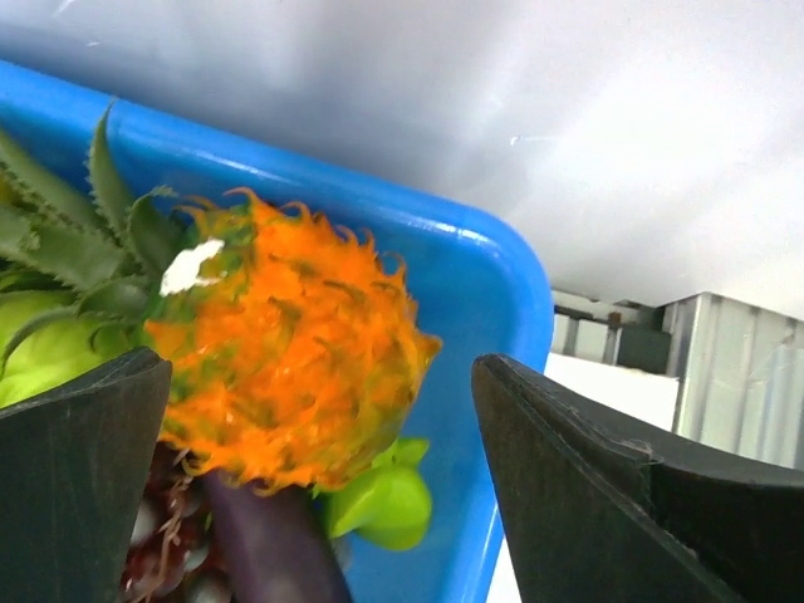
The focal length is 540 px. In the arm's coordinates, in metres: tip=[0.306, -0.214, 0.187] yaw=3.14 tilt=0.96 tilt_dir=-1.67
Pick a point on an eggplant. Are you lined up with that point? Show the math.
Eggplant: at (278, 552)
Spot straight below the gripper: (312, 363)
Offset right in the image ≈ -0.007 m
Offset up in the image ≈ -0.080 m
Image right, in the arm's axes = (cos(yaw), sin(yaw)) = (cos(3.14), sin(3.14)) = (-1.000, 0.002)
Image up, in the arm's axes = (-sin(yaw), cos(yaw)) = (-0.002, -1.000)
Move = offset right × image right + offset up × image up = -0.007 × (-1.000, 0.002) + (-0.080) × (-0.002, -1.000) = (0.007, 0.080) m
Goal = tip + move = (0.306, -0.214) + (0.007, 0.080) = (0.313, -0.134) m
Length of the move = √(0.007² + 0.080²) = 0.080 m
Lined up (within 0.02 m)? 0.080 ≥ 0.02, so no
